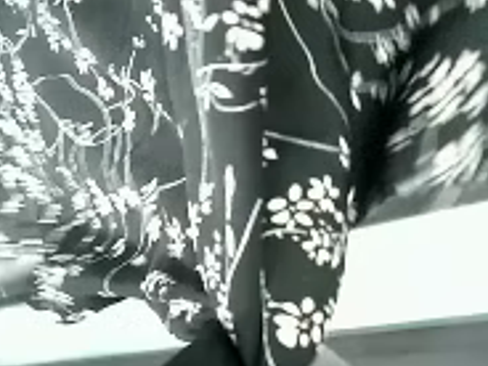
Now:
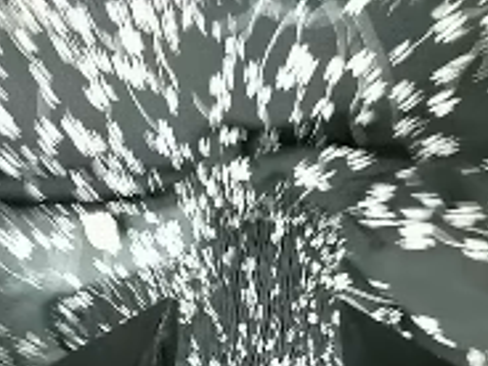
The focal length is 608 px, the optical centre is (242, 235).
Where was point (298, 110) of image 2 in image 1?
out of view
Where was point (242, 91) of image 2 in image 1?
out of view
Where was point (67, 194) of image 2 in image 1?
out of view
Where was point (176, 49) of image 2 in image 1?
out of view
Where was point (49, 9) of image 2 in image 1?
out of view
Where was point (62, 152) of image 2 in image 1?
out of view
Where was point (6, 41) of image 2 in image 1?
out of view
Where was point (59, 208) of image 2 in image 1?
out of view
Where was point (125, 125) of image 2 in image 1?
out of view
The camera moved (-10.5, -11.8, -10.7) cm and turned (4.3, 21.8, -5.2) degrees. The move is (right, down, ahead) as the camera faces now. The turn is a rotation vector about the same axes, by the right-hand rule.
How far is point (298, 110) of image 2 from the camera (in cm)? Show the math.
Match in image 1: out of view, so can't triangulate
Depth ~ 26.9 cm
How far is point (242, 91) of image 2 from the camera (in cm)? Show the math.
Match in image 1: out of view, so can't triangulate
Depth ~ 27.1 cm
